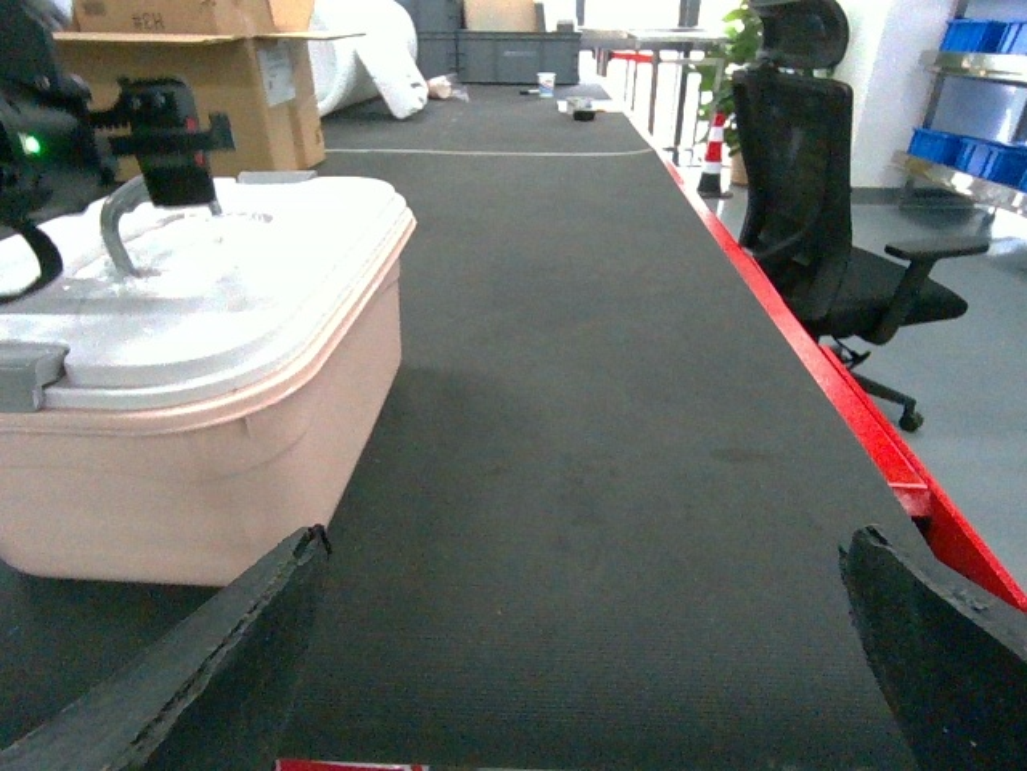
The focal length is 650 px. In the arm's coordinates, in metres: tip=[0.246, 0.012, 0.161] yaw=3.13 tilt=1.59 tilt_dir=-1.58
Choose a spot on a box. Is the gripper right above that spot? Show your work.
Box: at (211, 452)
Going straight down, the gripper lands: below the picture
Error right in the picture ≈ -0.154 m
Error up in the picture ≈ 0.165 m
Picture right, in the arm's axes = (cos(yaw), sin(yaw)) = (cos(3.13), sin(3.13)) = (-1.000, 0.012)
Picture up, in the arm's axes = (-sin(yaw), cos(yaw)) = (-0.012, -1.000)
Move = error right × picture right + error up × picture up = -0.154 × (-1.000, 0.012) + 0.165 × (-0.012, -1.000) = (0.152, -0.167) m
New position = tip + move = (0.246, 0.012) + (0.152, -0.167) = (0.398, -0.155) m
Length of the move = √(0.152² + (-0.167)²) = 0.226 m
Lined up (within 0.02 m)? 0.226 ≥ 0.02, so no
